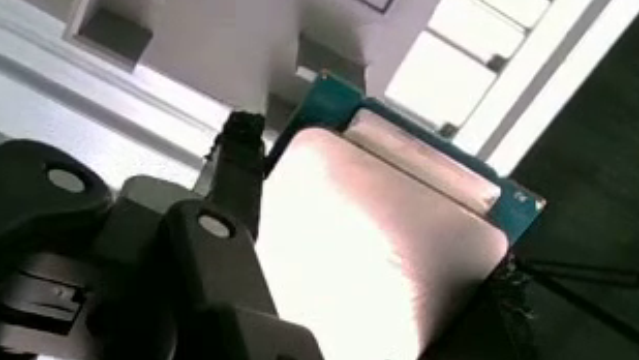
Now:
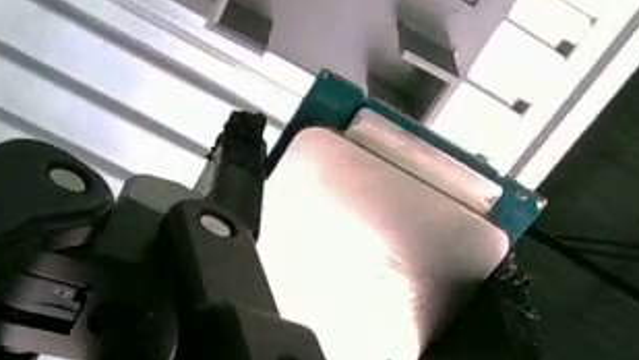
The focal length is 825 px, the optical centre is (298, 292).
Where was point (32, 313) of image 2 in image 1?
on the gripper
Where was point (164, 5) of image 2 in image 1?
[25, 13]
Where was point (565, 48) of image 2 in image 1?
[497, 63]
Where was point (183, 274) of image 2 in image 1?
on the gripper
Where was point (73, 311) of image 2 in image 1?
on the gripper
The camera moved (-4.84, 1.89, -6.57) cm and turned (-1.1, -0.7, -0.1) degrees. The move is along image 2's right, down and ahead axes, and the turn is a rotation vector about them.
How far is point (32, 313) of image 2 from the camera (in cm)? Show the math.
In image 1: it moves with the camera, so can't triangulate
Estimated depth ≈ 10.4 cm
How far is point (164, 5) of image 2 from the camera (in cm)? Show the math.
In image 1: (25, 13)
Lens distortion: small
Corrected for the turn = (25, 13) rotated by (1.1, 0.7, 0.1) degrees = (35, -4)
Disparity in x = 35 − 164 = -129 px
Pixels from centre = 35 − 298 = -263 px
Depth = (focal length × move right − pixels from centre × move ahead) ÷ disparity = (825 × (-4.84) − (-263) × (-6.57)) ÷ (-129) = (-3993 − 1727.91) ÷ (-129) = -5720.91 ÷ (-129) = 44.3 cm
